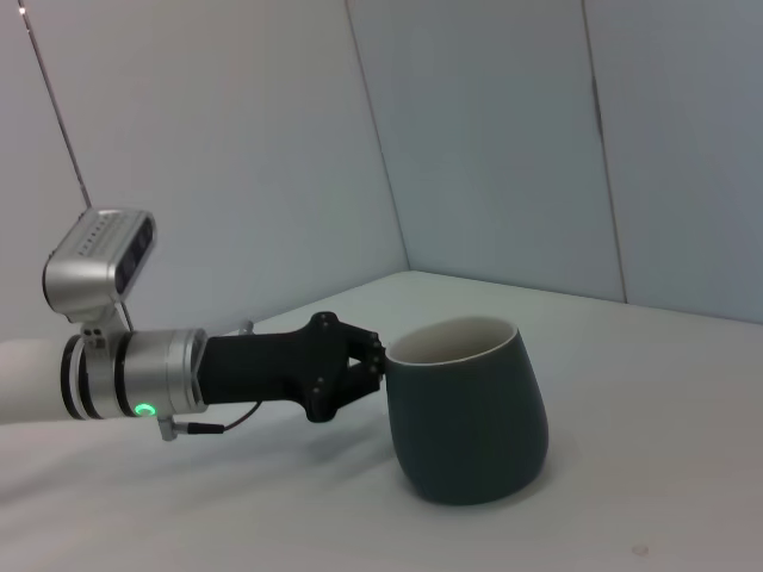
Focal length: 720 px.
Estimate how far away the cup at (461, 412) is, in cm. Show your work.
Physical size ≈ 9.3 cm
Endpoints: (391, 430), (539, 393)
Size in pixels = √((539 − 391)² + (430 − 393)²) = 153 px
Distance = focal length × physical size / size in pixels = 720 × 9.3 / 153 = 43.8 cm
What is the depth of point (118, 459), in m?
0.596
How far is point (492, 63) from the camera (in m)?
0.742
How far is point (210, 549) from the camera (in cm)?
43.1
